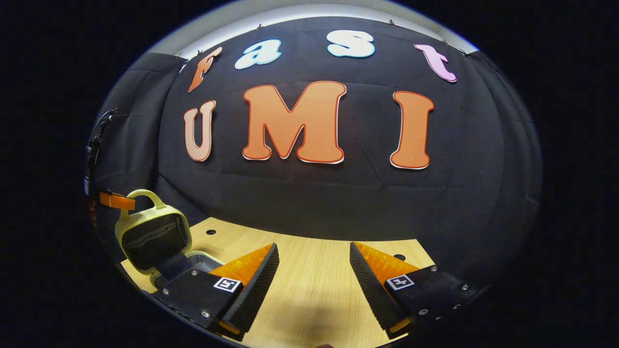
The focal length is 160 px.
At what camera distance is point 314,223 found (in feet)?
1.93

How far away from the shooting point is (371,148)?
0.46 metres

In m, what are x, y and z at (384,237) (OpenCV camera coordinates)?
(0.306, 0.284, 0.572)

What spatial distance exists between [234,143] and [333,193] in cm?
42.5

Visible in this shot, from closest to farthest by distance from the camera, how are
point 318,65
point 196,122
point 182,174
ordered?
point 318,65, point 196,122, point 182,174

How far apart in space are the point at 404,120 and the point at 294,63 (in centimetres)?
43.9

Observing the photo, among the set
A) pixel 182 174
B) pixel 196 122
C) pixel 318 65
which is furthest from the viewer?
pixel 182 174

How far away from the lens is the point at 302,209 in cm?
57.2

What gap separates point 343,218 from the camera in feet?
1.84

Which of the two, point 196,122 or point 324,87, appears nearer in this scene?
point 324,87

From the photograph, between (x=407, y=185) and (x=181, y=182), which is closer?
(x=407, y=185)

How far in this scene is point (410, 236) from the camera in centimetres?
55.0

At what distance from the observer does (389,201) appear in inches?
20.02

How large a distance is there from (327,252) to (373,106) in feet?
1.97

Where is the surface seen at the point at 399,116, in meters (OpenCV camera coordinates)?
(0.278, -0.227, 0.404)

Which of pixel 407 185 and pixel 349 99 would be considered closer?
pixel 349 99

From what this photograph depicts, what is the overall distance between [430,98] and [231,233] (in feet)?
3.32

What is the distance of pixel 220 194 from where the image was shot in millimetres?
612

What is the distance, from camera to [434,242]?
537 millimetres

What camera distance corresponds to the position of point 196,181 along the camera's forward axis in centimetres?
61.7

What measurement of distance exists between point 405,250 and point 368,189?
0.37m

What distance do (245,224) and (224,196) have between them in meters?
0.18

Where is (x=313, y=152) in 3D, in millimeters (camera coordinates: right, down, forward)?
(3, -97, 486)
